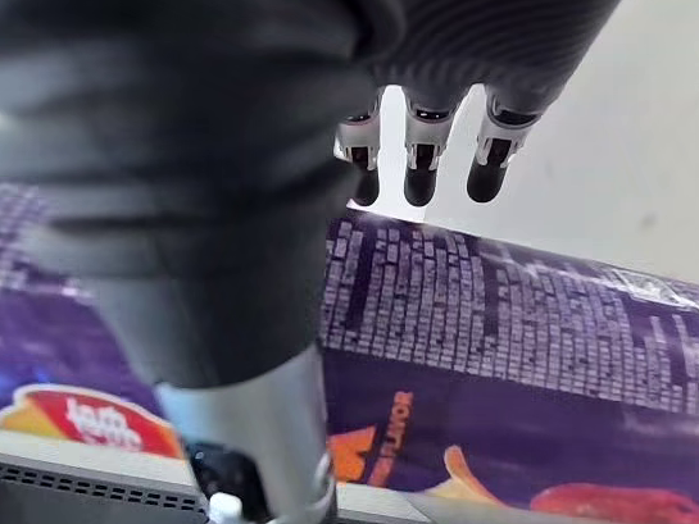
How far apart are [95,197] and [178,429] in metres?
0.041

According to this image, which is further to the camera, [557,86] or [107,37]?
[557,86]

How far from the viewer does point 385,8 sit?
54 millimetres

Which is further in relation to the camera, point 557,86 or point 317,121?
point 557,86

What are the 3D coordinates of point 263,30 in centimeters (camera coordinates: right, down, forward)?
(-0.9, -2.5, 4.3)

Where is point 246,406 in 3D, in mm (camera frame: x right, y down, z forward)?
(-17, 24, 63)

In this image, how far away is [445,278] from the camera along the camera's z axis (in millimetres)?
96

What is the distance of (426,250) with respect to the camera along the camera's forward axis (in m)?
0.100

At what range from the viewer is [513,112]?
4.41 inches

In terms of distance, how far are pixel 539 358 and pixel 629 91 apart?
0.548 meters

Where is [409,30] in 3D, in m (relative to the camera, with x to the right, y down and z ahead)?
(0.010, -0.039, 0.067)

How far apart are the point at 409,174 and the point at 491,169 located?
36 millimetres

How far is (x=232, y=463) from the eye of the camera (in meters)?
0.065

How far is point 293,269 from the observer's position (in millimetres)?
61

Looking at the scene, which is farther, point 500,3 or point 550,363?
point 550,363

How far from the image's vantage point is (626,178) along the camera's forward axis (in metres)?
0.513

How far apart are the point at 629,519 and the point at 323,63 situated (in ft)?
0.420

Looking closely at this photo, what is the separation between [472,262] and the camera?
0.100 m

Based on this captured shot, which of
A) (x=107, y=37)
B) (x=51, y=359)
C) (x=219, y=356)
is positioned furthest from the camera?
(x=51, y=359)

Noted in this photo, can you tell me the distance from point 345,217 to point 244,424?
5.7 centimetres

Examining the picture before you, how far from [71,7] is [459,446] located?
0.327ft

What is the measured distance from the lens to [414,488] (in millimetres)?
92

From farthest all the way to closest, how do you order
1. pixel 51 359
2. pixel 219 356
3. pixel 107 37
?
pixel 51 359
pixel 219 356
pixel 107 37
